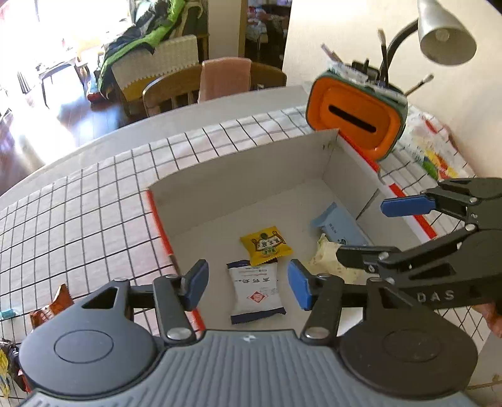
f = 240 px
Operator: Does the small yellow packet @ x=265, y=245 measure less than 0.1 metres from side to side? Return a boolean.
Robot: True
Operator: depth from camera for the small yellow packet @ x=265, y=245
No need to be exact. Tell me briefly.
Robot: The estimated depth of the small yellow packet @ x=265, y=245 from the camera is 0.29 metres.
